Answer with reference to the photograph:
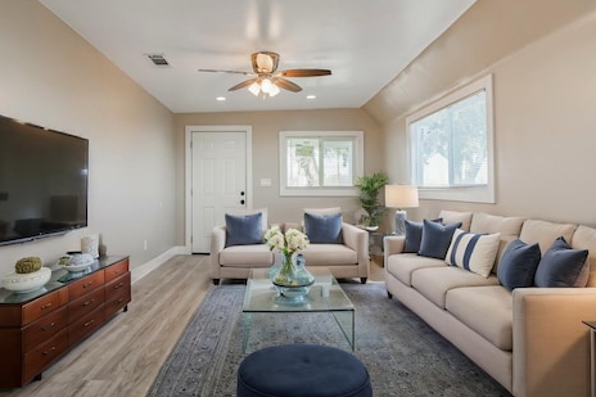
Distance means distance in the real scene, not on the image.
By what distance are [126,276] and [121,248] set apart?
0.92 meters

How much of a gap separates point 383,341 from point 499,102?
7.75 ft

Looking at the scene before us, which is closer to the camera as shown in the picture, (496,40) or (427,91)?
(496,40)

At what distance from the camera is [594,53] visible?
2.42m

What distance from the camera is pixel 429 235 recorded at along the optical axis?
141 inches

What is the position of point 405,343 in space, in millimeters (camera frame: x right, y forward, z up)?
(781, 2785, -1077)

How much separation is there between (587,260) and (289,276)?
70.2 inches

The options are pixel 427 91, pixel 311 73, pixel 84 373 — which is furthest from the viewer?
pixel 427 91

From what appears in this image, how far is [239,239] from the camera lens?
456 cm

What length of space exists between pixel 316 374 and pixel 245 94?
450 centimetres

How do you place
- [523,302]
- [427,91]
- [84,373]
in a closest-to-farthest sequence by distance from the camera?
[523,302] < [84,373] < [427,91]

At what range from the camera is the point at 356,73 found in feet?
14.9

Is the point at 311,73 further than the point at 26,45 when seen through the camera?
Yes

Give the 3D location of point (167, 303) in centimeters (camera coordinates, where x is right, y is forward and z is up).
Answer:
(-135, 358, -108)

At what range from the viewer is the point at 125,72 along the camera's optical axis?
4.10m

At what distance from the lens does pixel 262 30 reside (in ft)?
10.3

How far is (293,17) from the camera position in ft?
9.65

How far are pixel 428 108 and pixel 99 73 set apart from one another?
3.95 m

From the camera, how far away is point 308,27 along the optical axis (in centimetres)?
315

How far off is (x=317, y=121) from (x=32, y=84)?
4.64m

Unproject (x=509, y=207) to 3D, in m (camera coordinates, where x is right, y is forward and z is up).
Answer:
(1.85, 3.36, -0.07)

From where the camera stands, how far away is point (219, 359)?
97.2 inches

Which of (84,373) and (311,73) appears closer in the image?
(84,373)
